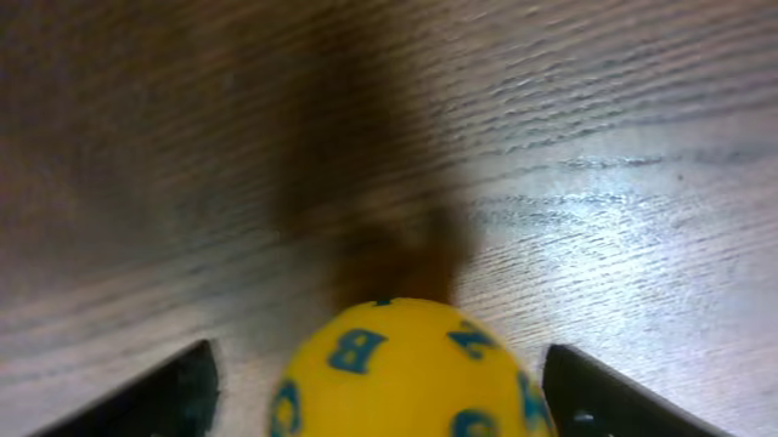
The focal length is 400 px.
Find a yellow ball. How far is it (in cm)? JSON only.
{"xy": [404, 372], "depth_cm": 7.3}
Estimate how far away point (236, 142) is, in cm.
9.5
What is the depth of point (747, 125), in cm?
9.7
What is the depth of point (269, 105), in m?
0.091
